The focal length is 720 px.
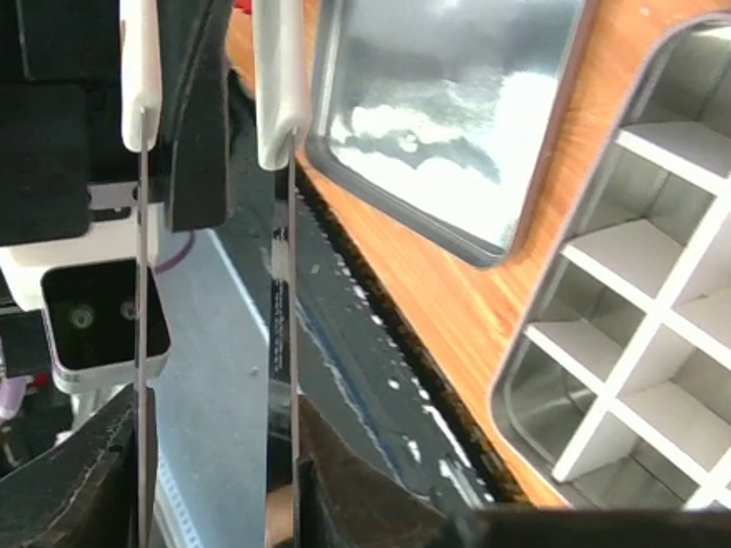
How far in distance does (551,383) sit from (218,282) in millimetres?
380

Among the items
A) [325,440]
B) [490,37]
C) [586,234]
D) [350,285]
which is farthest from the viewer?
[350,285]

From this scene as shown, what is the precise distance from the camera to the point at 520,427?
0.333m

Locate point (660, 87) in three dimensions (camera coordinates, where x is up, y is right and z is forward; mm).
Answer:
(63, 99, 268)

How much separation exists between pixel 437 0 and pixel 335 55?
0.091 metres

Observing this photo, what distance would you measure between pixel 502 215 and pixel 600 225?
0.277 ft

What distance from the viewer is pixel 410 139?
423mm

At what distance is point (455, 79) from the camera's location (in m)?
0.390

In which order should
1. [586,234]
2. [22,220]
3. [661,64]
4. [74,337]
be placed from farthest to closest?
[586,234] > [661,64] > [74,337] > [22,220]

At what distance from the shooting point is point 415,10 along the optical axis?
40.4 centimetres

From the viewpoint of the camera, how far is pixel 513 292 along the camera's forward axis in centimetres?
38.2

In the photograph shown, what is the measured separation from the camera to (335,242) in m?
0.505

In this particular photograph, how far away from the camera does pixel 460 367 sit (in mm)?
421

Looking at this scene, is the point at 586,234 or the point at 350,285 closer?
the point at 586,234

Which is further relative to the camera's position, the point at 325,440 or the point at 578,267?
the point at 578,267

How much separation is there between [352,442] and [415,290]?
0.446 feet

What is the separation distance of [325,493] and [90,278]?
0.182 metres

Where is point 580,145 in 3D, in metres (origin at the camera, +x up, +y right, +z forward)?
(0.056, 0.093, 0.342)

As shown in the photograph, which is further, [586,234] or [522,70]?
[522,70]

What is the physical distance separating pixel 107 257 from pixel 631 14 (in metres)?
0.231

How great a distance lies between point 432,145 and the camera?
41.1 centimetres

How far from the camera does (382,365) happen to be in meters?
0.479

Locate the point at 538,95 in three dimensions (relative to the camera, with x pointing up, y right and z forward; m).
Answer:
(0.081, 0.078, 0.352)
